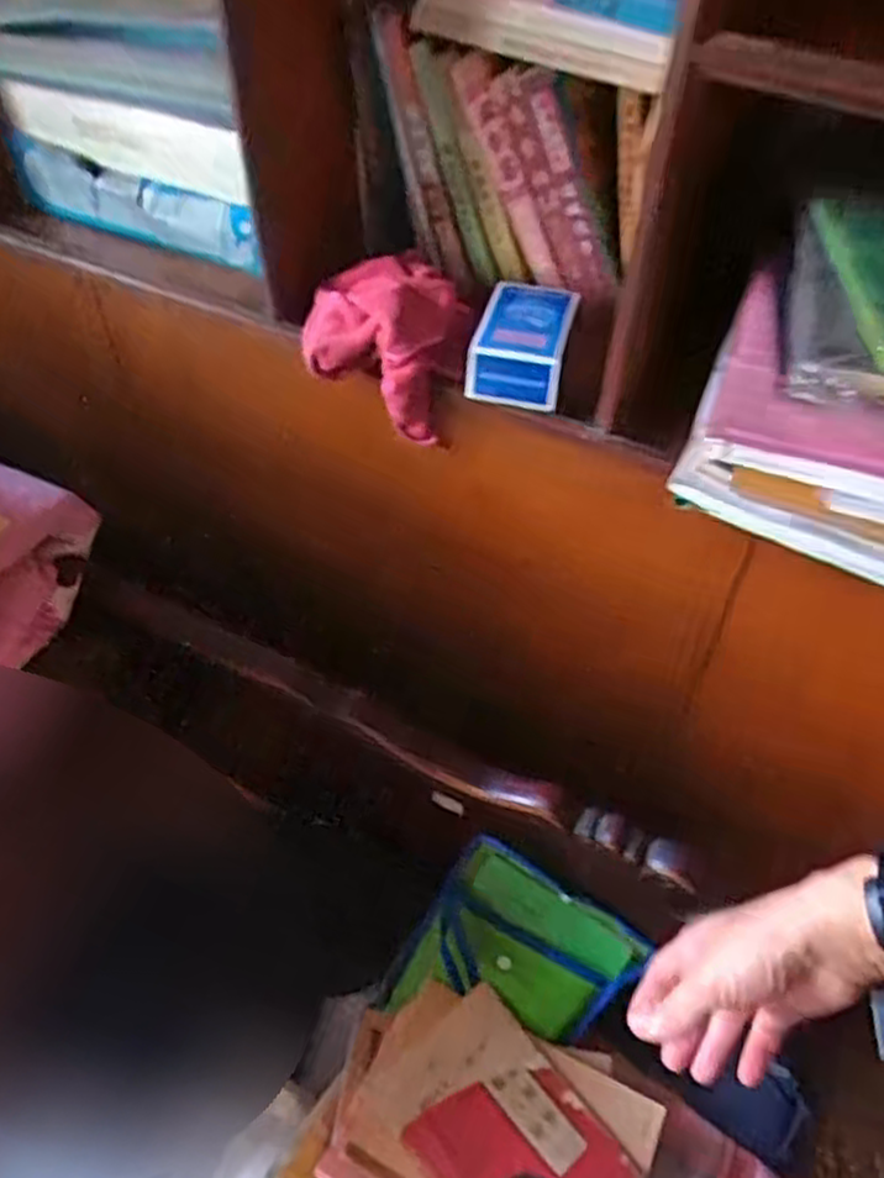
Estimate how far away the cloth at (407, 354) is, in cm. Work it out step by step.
Edges: (322, 285), (455, 377)
Real span ≈ 12.6 cm
Span in pixels = √((455 - 322)² + (377 - 285)²) = 162 px
Focal length ≈ 870 px
Depth = focal length · real span / span in pixels = 870 · 12.6 / 162 = 67.7 cm
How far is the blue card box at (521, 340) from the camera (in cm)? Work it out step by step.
Edges: (531, 284), (504, 406)
Real span ≈ 9.3 cm
Span in pixels = √((531 - 504)² + (406 - 284)²) = 125 px
Depth = focal length · real span / span in pixels = 870 · 9.3 / 125 = 64.7 cm
